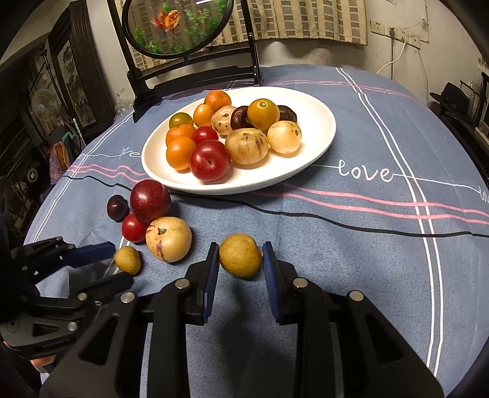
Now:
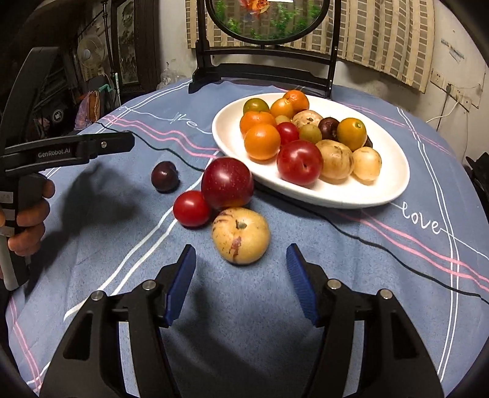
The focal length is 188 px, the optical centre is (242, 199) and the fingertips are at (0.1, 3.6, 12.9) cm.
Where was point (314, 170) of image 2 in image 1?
[220, 163]
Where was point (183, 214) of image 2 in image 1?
[128, 234]
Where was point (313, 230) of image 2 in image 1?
[233, 218]
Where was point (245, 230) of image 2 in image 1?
[165, 234]
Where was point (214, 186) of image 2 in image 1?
[135, 207]
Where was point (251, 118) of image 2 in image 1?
[171, 134]
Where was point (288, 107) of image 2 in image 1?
[207, 110]
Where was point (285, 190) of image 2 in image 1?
[198, 191]
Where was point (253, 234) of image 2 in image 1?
[171, 236]
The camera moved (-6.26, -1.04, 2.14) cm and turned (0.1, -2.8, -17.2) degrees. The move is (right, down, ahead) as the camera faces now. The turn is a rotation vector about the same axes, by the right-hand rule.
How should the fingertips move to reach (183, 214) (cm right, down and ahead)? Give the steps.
In image 1: (128, 234)
Lens distortion: too large to triangulate
Depth by eye ≈ 14.1 cm
Right of the camera ≈ -4.6 cm
Down from the camera ≈ 1.1 cm
From the fingertips = (right, down, depth) - fingertips = (-4.6, 1.1, 14.1) - (0.1, 3.6, 12.9) = (-4.7, -2.5, 1.2) cm
Would the fingertips close on that exact spot? no
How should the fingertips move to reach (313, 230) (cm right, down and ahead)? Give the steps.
In image 1: (233, 218)
Lens distortion: small
With the camera's turn undone = (233, 218) rotated by (-0.1, 2.8, 17.2) degrees = (237, 216)
Shift in x = 237 - 313 = -76 px
Pixels from centre = 237 - 242 = -5 px
Depth = (focal length × move right - pixels from centre × move ahead) / shift = (188 × (-6.26) - (-5) × 2.14) / (-76) = (-1176.88 - (-10.7)) / (-76) = -1166.18 / (-76) = 15.3 cm
Right of the camera ≈ 6.2 cm
Down from the camera ≈ 2.7 cm
From the fingertips = (right, down, depth) - fingertips = (6.2, 2.7, 15.3) - (0.1, 3.6, 12.9) = (6.1, -0.9, 2.4) cm
Would the fingertips close on that exact spot? no
